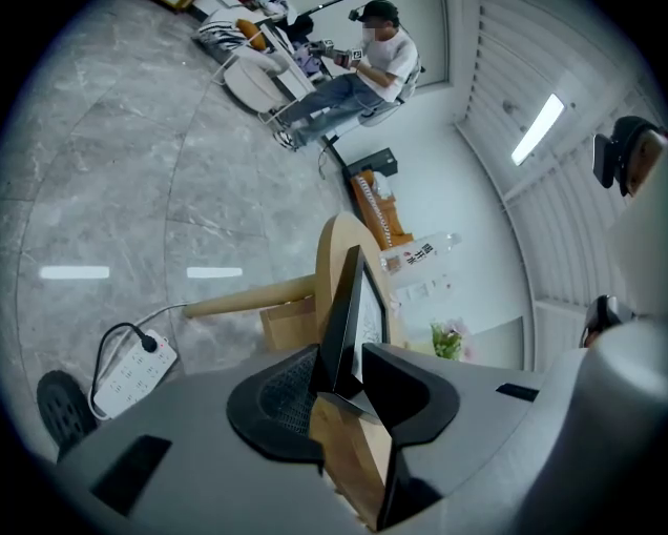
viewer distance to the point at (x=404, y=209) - 2.72m
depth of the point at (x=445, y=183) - 2.37m
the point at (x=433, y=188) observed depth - 2.47m
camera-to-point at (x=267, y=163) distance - 0.81m
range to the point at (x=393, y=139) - 2.55m
